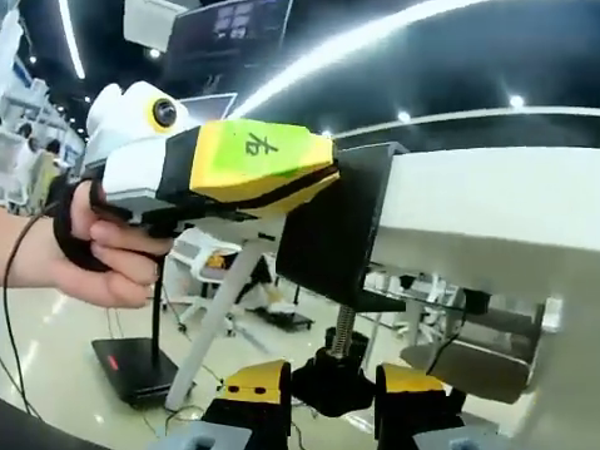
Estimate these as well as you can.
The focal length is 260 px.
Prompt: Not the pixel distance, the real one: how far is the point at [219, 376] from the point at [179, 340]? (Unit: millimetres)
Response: The distance is about 397 millimetres.

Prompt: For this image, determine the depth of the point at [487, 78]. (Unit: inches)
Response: Maybe 79.8 inches.

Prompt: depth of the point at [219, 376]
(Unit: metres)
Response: Roughly 1.088 metres.

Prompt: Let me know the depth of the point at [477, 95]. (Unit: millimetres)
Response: The camera is 2350 millimetres from the point at [477, 95].

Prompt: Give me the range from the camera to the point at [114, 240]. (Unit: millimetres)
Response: The depth is 134 millimetres.

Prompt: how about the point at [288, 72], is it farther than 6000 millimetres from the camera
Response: no

